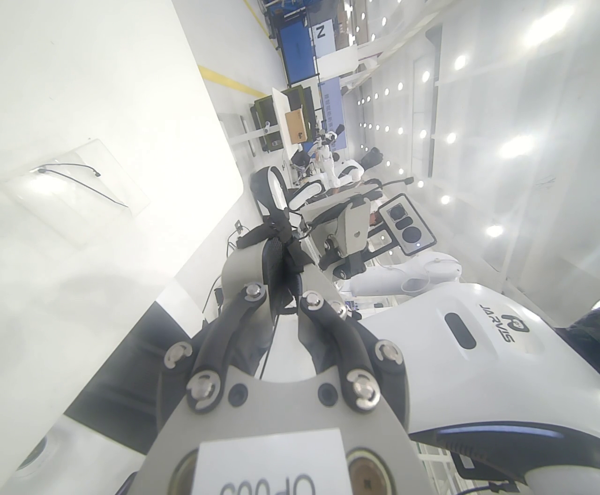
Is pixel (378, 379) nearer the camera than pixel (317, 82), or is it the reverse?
pixel (378, 379)

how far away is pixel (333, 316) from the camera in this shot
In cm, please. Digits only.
8.6

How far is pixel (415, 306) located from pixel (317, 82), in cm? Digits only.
655.1

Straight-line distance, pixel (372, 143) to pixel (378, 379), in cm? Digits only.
739.3

